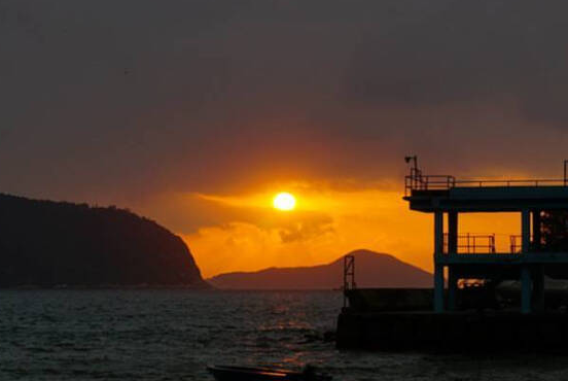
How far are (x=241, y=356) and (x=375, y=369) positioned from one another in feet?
56.9

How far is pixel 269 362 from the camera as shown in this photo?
65.5m

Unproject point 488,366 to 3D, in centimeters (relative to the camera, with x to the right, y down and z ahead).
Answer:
(1078, 927, 5639)

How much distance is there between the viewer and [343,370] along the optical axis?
5651 centimetres

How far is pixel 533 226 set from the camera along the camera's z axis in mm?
70886

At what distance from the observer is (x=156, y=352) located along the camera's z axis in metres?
75.1

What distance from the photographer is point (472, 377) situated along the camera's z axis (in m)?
50.4

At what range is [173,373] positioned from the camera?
188 feet

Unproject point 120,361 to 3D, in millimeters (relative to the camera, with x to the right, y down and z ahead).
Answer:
(-9982, 10496, 65413)

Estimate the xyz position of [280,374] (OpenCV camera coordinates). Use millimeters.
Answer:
(-154, 7897, 45895)

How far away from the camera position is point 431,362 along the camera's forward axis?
2308 inches

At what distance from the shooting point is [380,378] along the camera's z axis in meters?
51.5

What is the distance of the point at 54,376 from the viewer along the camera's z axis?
5465cm

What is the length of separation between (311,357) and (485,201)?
15.0 m

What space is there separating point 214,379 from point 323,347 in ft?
95.1
